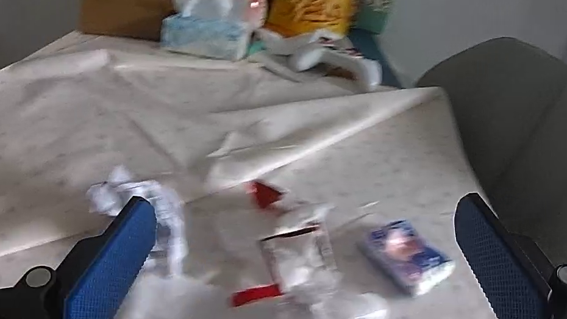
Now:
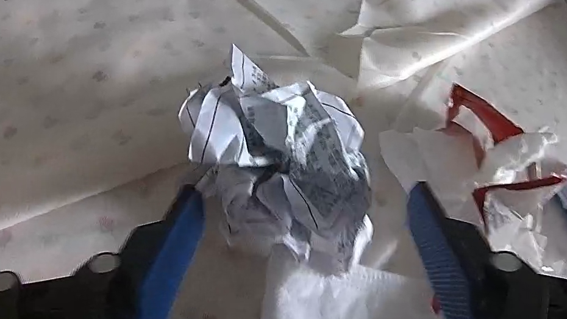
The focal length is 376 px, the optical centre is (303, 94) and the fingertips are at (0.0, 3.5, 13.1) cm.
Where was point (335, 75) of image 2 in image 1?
[190, 181]
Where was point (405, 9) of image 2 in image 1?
[262, 133]
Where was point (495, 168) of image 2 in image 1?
[279, 227]
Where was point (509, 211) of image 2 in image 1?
[289, 252]
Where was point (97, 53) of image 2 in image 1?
[60, 171]
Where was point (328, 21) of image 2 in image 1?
[203, 148]
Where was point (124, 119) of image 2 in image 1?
[72, 204]
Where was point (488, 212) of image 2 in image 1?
[269, 252]
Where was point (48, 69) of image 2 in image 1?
[31, 179]
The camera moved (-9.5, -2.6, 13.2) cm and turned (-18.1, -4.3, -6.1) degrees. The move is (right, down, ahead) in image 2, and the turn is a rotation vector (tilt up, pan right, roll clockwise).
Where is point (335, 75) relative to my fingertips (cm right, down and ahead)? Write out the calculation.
In image 1: (190, 181)
Lens distortion: small
With the camera's turn undone = (190, 181) rotated by (18.1, 4.3, 6.1) degrees = (220, 50)
Disparity in x = 220 - 335 = -115 px
Pixels from centre = 220 - 303 = -83 px
Depth = (focal length * move right - pixels from centre * move ahead) / disparity = (376 * (-9.5) - (-83) * 13.2) / (-115) = (-3572 - (-1095.6)) / (-115) = -2476.4 / (-115) = 21.5 cm
Right of the camera = (x - centre x) * depth / focal length = (335 - 303) * 21.5 / 376 = 1.8 cm
Down from the camera = (y - centre y) * depth / focal length = (75 - 94) * 21.5 / 376 = -1.1 cm
From the fingertips = (right, down, depth) - fingertips = (1.8, -1.1, 21.5) - (0.0, 3.5, 13.1) = (1.8, -4.6, 8.4) cm
Between the fingers? no
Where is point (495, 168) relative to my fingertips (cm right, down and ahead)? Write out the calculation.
In image 1: (279, 227)
Lens distortion: too large to triangulate
Depth by eye ≈ 16.1 cm
Right of the camera ≈ 9.2 cm
Down from the camera ≈ 3.6 cm
From the fingertips = (right, down, depth) - fingertips = (9.2, 3.6, 16.1) - (0.0, 3.5, 13.1) = (9.2, 0.1, 3.0) cm
Between the fingers? no
